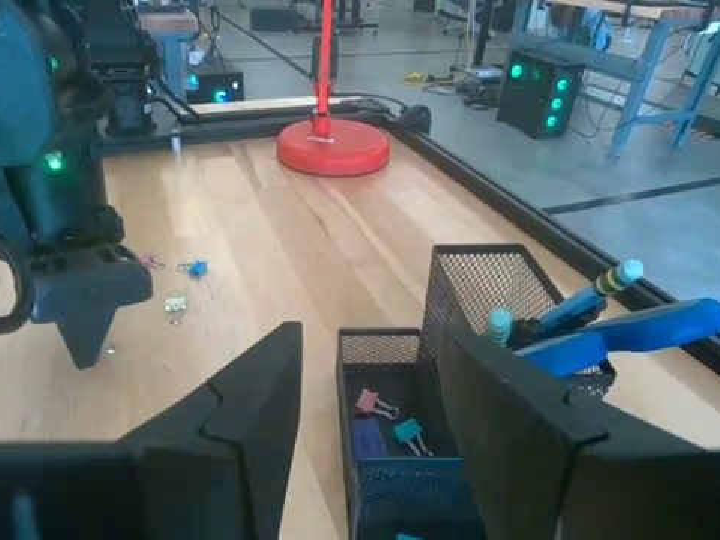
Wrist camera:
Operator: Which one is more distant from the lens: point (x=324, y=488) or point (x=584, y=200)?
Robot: Point (x=584, y=200)
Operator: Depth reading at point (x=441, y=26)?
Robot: Approx. 530.0 cm
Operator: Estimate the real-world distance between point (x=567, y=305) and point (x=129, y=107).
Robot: Approx. 60.4 cm
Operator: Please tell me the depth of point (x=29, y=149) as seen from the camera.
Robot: Approx. 18.5 cm
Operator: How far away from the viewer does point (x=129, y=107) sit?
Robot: Approx. 60.5 cm
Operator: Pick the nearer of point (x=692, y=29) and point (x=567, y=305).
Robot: Point (x=567, y=305)
